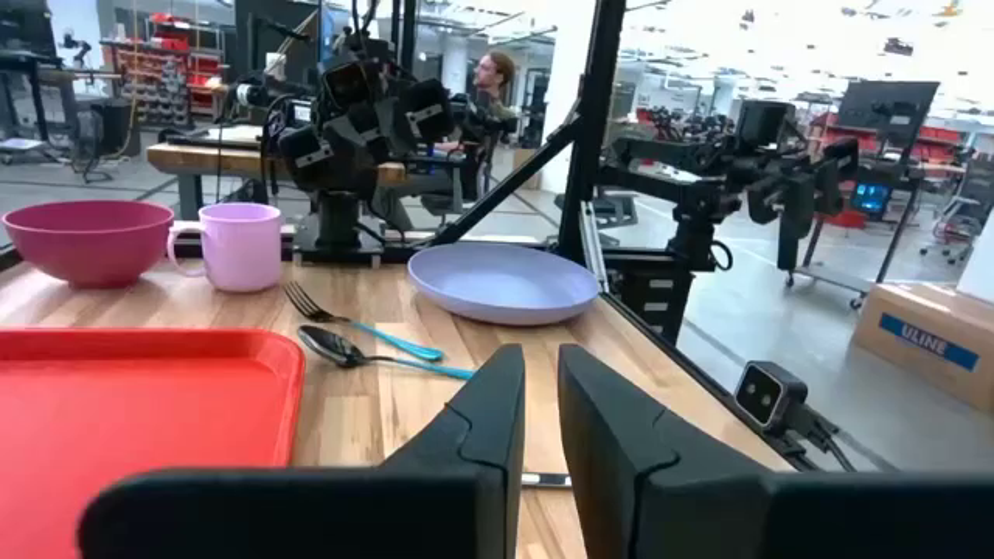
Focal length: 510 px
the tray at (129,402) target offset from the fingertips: 29 cm left; 15 cm down; 22 cm forward.
